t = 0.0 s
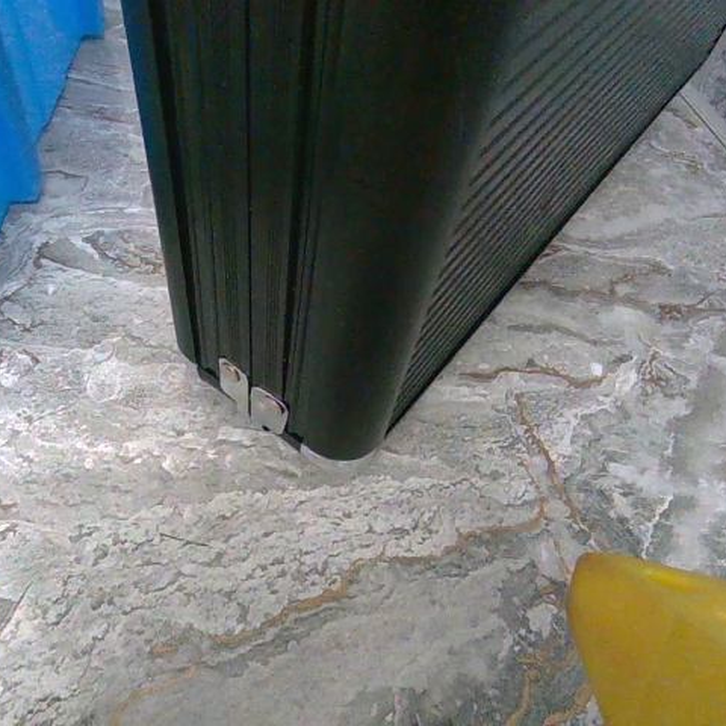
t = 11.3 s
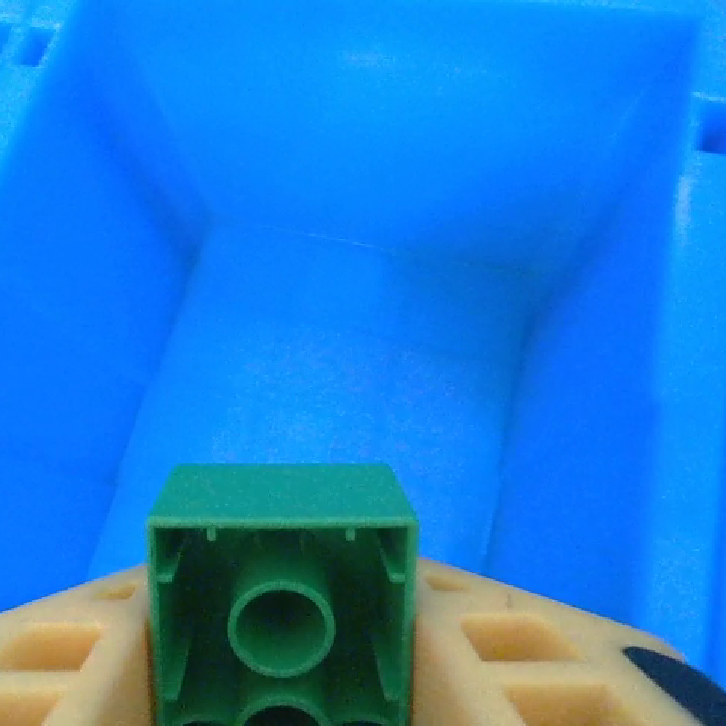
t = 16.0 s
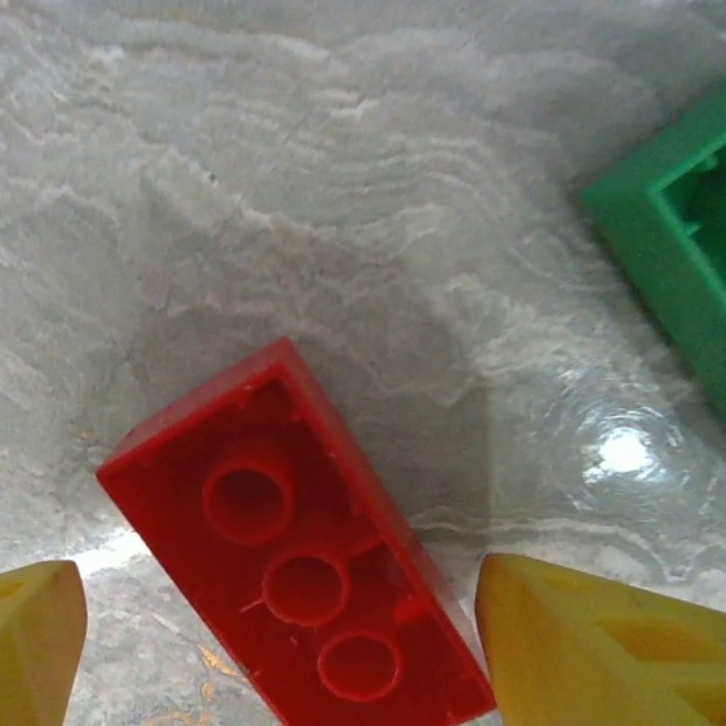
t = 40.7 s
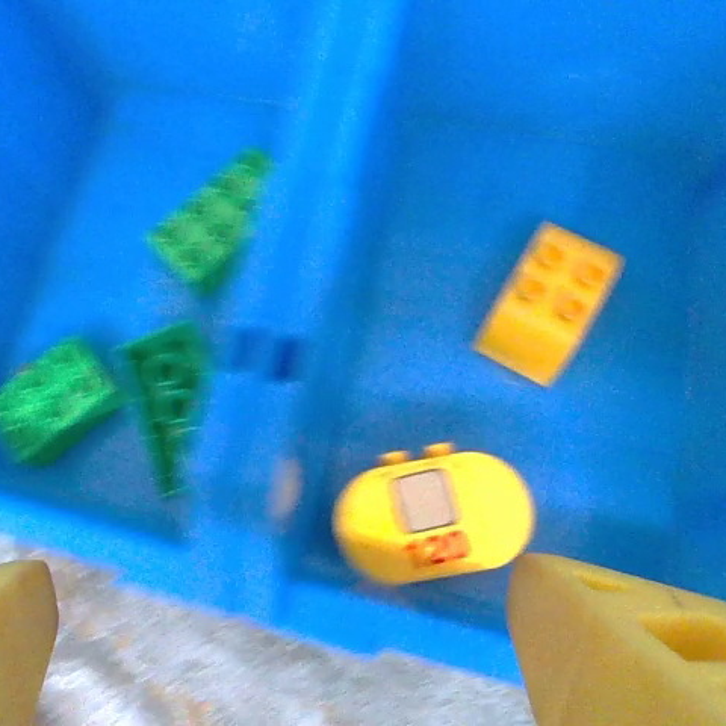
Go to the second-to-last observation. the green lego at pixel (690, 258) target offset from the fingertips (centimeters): right by 5.6, up by 5.1, forward by 0.9
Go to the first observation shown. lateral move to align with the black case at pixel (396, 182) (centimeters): right by 1.6
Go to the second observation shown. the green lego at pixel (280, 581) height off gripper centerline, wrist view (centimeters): up by 1.9
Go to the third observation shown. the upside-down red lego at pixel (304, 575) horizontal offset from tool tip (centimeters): right by 0.3
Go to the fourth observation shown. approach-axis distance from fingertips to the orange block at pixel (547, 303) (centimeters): 13.8
